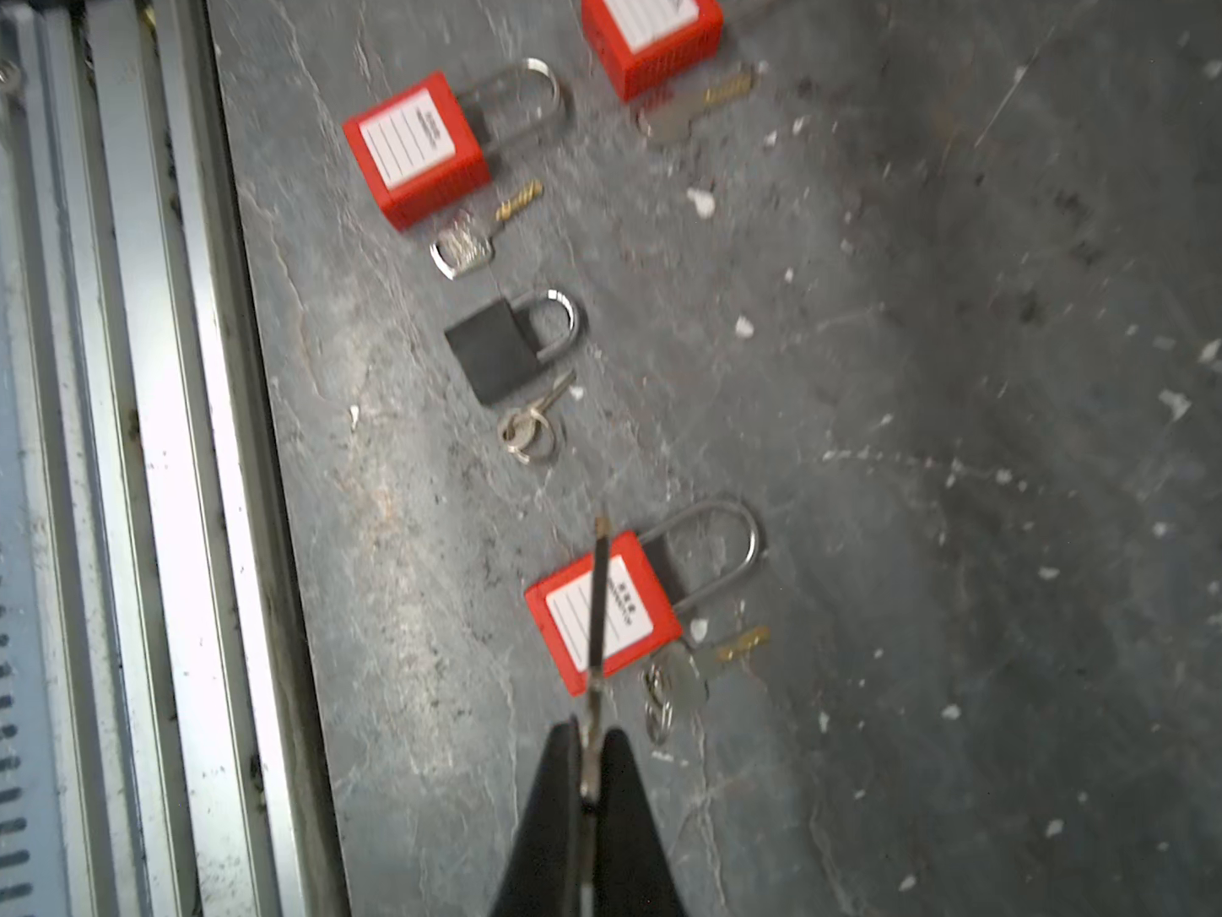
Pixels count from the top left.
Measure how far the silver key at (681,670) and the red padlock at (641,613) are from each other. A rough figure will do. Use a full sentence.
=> The Euclidean distance from the silver key at (681,670) to the red padlock at (641,613) measures 32 millimeters.
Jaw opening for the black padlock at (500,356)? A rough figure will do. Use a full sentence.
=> From the image, the width of the black padlock at (500,356) is estimated at 32 millimeters.
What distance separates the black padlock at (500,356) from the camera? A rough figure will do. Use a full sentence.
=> The scene depth at the black padlock at (500,356) is 219 millimeters.
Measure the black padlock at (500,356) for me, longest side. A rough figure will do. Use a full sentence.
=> Judging from the image, the black padlock at (500,356) is about 52 millimeters long.
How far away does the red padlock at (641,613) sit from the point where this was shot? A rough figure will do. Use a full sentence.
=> The distance from the camera to the red padlock at (641,613) is 200 millimeters.
